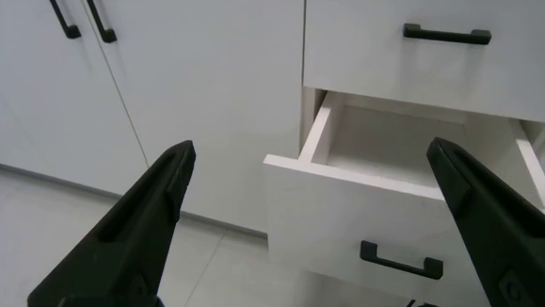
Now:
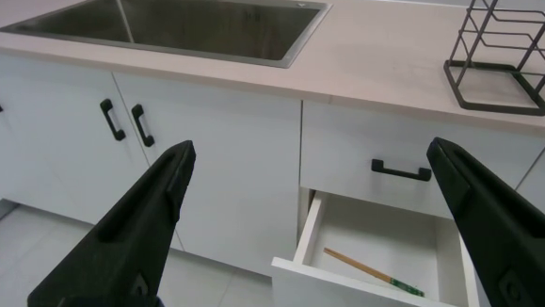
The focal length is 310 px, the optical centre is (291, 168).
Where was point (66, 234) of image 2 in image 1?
[33, 196]
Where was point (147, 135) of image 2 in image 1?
[106, 27]
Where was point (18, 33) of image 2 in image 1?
out of view
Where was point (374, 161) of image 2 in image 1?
[407, 26]
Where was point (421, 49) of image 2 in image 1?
out of view
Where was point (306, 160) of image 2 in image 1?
[312, 39]
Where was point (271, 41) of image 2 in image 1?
out of view
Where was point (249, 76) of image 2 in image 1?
out of view
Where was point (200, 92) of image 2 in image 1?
out of view
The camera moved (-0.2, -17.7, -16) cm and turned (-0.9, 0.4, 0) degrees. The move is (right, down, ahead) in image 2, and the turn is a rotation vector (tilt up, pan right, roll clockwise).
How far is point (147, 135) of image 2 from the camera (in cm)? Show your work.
In image 1: (106, 27)
Lens distortion: small
Corrected for the turn = (106, 27) rotated by (0.9, -0.4, 0) degrees = (102, 20)
Shift in y = 20 − 135 = -115 px
Pixels from centre = 20 − 168 = -148 px
Depth = (focal length × move down − pixels from centre × move ahead) / shift = (310 × (-17.7) − (-148) × (-16)) / (-115) = (-5487 − 2368) / (-115) = -7855 / (-115) = 68.3 cm
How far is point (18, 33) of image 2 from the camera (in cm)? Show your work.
In image 1: out of view, so can't triangulate
Depth by eye ≈ 69.0 cm
